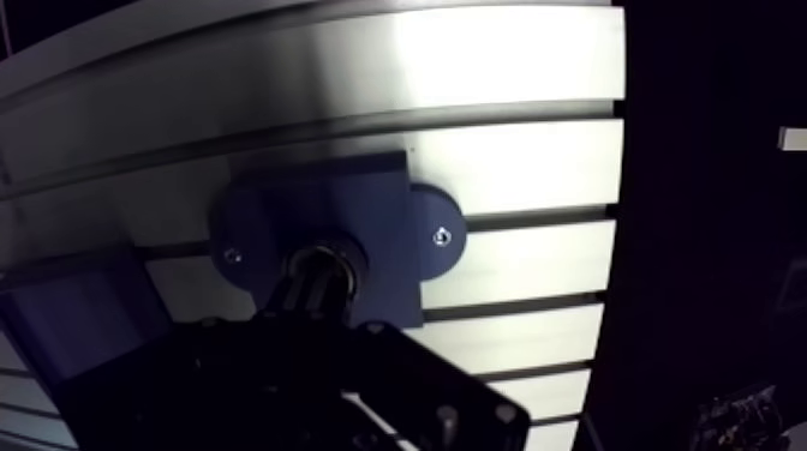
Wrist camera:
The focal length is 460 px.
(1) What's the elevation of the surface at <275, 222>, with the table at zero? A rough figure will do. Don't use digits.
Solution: Three centimetres
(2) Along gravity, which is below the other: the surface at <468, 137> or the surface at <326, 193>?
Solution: The surface at <468, 137>
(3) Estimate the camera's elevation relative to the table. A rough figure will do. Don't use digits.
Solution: Nineteen centimetres
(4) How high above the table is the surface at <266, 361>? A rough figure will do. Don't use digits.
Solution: Ten centimetres
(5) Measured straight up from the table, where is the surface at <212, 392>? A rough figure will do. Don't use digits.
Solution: Twelve centimetres
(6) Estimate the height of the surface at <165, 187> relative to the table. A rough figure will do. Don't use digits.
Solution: Zero centimetres
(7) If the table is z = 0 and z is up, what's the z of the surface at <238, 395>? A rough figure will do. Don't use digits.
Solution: Twelve centimetres
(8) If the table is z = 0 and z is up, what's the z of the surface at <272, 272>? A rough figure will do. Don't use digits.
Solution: Three centimetres
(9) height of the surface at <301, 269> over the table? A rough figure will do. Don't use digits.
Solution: Four centimetres
